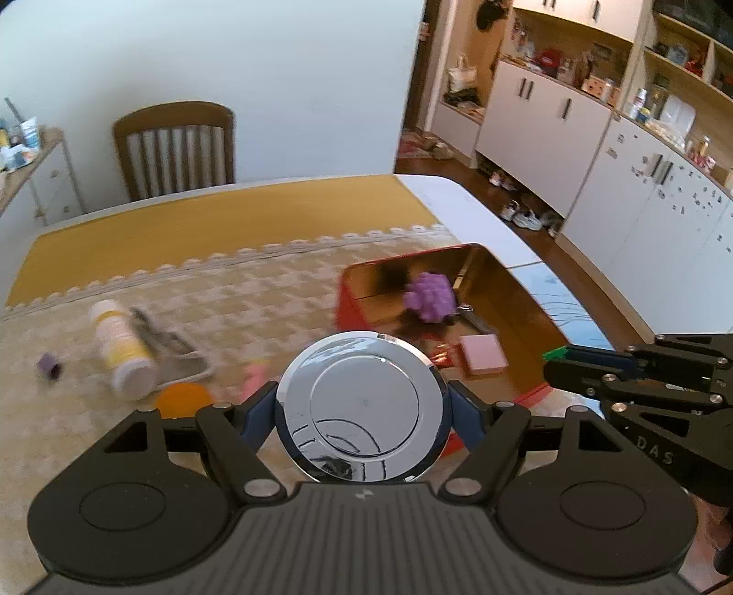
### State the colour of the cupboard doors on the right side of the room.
White

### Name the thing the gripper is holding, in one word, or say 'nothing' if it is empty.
Lid

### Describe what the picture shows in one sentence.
A black robotic gripper holds a round, shiny silver-topped object above a table with a patterned cloth, a red box with small items in it and other scattered objects, with a wooden chair and white cabinets behind.

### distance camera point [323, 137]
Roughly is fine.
116 cm

